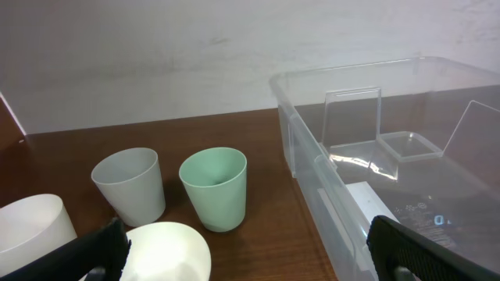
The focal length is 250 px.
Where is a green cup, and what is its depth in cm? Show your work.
Location: (212, 171)
Opposite edges: (212, 148), (212, 230)
Apparent size = 230 - 148 = 82 px
Actual size ≈ 10.0 cm
Depth = focal length × actual size / apparent size = 250 × 10.0 / 82 = 30.5 cm
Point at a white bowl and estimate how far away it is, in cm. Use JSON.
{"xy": [169, 254], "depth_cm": 27.0}
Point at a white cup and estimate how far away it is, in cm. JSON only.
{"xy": [134, 183], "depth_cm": 28.7}
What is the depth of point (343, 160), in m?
0.412
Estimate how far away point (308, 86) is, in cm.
40.6
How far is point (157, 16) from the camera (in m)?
0.517
